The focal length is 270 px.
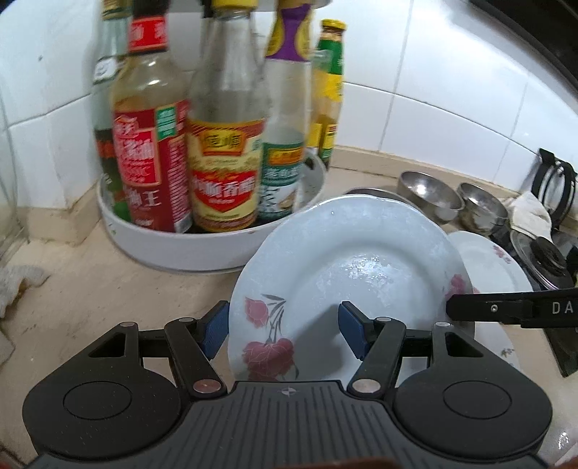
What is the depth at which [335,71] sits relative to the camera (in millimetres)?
335

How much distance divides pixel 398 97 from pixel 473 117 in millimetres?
185

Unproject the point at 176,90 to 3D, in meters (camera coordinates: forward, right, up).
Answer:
(0.164, -0.082, 0.112)

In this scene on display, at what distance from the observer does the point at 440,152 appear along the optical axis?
0.489 meters

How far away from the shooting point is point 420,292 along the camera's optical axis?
0.545 ft

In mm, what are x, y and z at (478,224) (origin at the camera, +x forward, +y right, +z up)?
(374, 316, 33)

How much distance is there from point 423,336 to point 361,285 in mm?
74

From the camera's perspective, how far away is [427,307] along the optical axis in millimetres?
164

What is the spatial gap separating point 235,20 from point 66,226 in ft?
0.982

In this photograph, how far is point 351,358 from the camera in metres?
0.151

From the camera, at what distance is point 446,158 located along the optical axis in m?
0.496

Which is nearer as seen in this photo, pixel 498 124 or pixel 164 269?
pixel 164 269

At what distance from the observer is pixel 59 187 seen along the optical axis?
9.33 inches

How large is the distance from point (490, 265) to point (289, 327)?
356 millimetres

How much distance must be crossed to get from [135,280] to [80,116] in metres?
0.221

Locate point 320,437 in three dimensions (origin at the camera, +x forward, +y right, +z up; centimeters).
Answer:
(4.5, 0.6, -3.9)

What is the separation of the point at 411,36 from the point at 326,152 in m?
0.284

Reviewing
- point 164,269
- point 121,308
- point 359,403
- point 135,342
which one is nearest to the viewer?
point 359,403

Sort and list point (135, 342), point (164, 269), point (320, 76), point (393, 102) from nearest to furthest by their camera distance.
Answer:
point (135, 342) < point (164, 269) < point (320, 76) < point (393, 102)

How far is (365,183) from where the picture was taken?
1.545 ft

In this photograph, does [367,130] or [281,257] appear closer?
[281,257]

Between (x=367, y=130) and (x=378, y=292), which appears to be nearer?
(x=378, y=292)

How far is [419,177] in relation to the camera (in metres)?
0.421
